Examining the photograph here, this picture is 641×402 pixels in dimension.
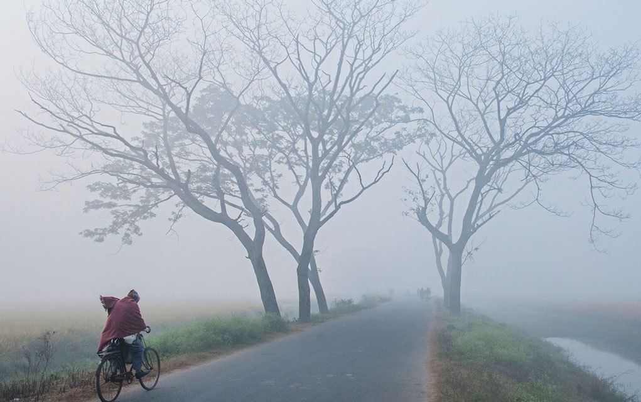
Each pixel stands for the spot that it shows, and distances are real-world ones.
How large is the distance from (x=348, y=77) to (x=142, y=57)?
9527 millimetres

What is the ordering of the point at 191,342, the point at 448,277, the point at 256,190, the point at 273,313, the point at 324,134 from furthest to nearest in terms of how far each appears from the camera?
the point at 448,277, the point at 256,190, the point at 324,134, the point at 273,313, the point at 191,342

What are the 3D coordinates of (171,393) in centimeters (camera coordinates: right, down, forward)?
(-237, 305, 832)

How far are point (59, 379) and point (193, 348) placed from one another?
4.18m

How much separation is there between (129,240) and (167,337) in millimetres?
12669

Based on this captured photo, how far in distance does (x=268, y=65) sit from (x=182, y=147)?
6036mm

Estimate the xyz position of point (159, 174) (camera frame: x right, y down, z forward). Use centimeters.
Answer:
(-639, -103, 2077)

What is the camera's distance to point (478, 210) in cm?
3131

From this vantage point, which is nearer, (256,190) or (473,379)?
(473,379)

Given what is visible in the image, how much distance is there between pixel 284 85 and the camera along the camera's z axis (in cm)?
2356

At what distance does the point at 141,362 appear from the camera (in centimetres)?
838

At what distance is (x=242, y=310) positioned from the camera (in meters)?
34.7

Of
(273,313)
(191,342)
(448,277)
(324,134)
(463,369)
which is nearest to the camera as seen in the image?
(463,369)

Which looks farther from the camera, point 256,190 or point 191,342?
point 256,190

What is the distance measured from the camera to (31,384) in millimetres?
8555

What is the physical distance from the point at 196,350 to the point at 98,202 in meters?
13.8

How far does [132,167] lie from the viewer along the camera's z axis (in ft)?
77.9

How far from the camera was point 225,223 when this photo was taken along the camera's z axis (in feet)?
70.0

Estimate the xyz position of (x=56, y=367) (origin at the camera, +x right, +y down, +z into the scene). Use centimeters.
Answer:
(-706, 445, 1402)

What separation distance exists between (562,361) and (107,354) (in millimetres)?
12953

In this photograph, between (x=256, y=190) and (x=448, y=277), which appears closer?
(x=256, y=190)

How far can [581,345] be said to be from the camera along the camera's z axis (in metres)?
23.4

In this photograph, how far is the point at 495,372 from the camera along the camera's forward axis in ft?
37.5
